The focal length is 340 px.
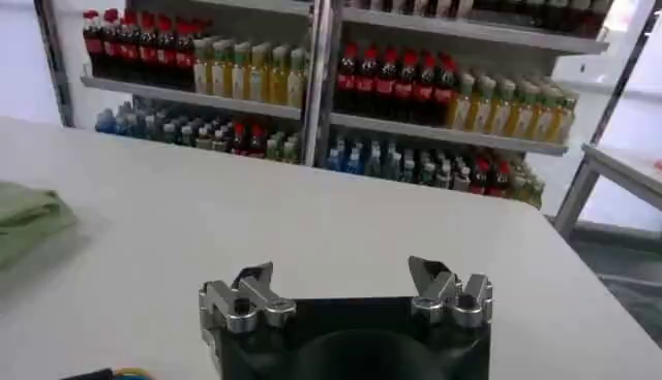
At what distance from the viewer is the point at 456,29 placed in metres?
1.14

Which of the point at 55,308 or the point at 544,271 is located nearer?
the point at 55,308

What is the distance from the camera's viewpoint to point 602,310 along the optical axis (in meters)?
0.38

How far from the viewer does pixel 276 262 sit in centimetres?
38.0

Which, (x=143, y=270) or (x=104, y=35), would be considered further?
(x=104, y=35)

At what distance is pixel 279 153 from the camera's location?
138.8 centimetres

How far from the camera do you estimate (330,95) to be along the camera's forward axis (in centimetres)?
124.2

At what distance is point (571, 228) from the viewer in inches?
46.46

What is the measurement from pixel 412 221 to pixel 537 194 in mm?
1083

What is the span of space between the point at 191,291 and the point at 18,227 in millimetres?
197

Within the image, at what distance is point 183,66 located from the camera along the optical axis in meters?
1.29

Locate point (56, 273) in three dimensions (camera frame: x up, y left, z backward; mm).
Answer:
(-73, 265, -322)

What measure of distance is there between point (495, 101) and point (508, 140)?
0.492ft

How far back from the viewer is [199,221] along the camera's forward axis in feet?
1.42

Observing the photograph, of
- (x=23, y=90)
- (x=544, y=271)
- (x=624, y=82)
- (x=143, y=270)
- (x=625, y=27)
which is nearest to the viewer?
(x=143, y=270)

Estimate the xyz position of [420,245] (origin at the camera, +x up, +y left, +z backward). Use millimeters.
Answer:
(-63, -111, -447)

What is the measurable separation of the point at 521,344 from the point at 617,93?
3.808 ft

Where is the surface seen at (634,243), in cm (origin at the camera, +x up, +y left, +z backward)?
(-29.4, -189.3, -214.5)

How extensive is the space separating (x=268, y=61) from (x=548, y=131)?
1072 millimetres

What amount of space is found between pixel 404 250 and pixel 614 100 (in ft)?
3.67

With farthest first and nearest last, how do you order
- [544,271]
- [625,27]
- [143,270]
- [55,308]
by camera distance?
[625,27]
[544,271]
[143,270]
[55,308]

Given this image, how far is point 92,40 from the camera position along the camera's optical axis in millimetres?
1275

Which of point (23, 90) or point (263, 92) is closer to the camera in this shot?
point (263, 92)
